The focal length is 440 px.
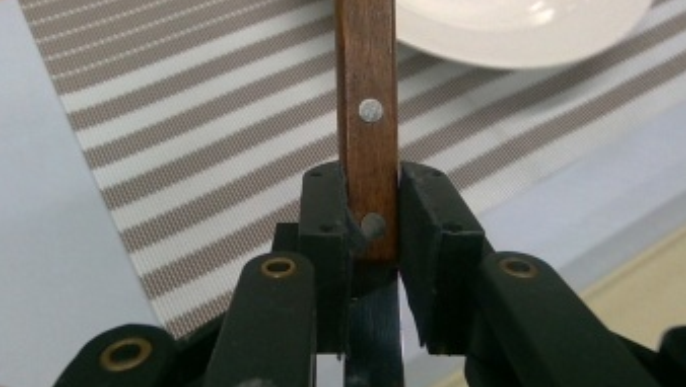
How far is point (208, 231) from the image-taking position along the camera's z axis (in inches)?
7.64

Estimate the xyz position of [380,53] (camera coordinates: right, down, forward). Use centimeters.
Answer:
(0.8, -3.1, 9.8)

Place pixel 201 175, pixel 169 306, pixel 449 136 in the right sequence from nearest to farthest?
pixel 169 306, pixel 201 175, pixel 449 136

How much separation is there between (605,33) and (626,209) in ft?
0.294

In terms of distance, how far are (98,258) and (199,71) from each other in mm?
104

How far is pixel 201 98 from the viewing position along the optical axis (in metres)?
0.218

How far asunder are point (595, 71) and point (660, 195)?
0.078 m

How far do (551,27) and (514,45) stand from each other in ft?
0.100

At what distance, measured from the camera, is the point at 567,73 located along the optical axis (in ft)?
0.837

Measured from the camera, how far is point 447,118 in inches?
9.16

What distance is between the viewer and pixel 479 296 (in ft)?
0.240

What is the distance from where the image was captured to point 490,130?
0.764 feet

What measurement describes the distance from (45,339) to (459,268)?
0.567 ft

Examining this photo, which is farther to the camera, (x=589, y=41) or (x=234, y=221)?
(x=589, y=41)

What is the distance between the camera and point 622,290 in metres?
0.206

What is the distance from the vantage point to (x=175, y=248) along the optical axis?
7.47 inches

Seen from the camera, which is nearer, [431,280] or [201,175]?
[431,280]

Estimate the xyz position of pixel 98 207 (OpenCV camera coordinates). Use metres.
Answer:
(-0.109, 0.006, 0.192)

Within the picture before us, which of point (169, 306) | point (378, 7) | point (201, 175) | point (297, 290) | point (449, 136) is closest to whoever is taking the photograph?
point (297, 290)

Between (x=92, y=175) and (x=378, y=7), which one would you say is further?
(x=92, y=175)

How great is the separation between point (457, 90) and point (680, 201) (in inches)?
5.04

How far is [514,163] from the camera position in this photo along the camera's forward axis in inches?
8.97

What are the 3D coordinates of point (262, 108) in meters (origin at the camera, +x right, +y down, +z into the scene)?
(-0.041, -0.043, 0.221)
